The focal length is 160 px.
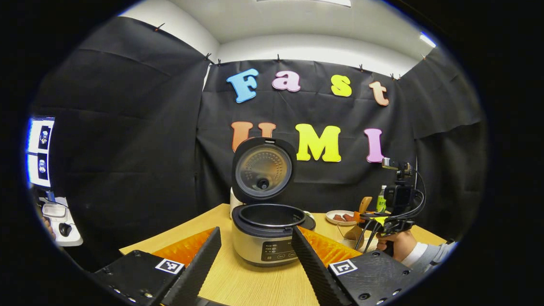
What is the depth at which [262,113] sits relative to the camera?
3.430ft

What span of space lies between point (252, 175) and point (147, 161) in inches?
25.25

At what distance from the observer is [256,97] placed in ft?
3.492

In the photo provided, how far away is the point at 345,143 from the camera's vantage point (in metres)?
0.987

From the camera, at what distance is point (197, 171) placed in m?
0.959

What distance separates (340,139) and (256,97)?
68.5 centimetres

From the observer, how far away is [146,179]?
0.627m

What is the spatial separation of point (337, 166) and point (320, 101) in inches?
20.70

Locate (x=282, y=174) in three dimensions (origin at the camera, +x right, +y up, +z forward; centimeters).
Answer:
(3.7, -8.3, 51.6)

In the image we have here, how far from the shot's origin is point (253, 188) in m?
0.500

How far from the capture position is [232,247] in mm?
377

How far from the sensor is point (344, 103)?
39.48 inches

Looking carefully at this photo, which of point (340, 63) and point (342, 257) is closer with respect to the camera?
point (342, 257)

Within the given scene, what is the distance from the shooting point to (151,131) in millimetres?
668

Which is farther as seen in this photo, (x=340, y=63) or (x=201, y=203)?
(x=340, y=63)

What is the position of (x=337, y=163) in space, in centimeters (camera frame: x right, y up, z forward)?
(44.0, -7.1, 96.7)

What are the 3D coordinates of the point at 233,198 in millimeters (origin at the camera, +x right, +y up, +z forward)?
(-166, -226, 629)

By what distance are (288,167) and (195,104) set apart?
0.890 meters

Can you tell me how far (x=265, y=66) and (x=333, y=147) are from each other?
0.919 m

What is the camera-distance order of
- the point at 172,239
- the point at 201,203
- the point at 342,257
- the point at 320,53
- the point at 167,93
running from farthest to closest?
the point at 320,53, the point at 201,203, the point at 167,93, the point at 172,239, the point at 342,257

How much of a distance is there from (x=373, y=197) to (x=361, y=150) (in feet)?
1.270

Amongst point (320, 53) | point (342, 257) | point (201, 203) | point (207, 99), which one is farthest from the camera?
point (320, 53)

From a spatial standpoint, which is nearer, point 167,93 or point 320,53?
point 167,93
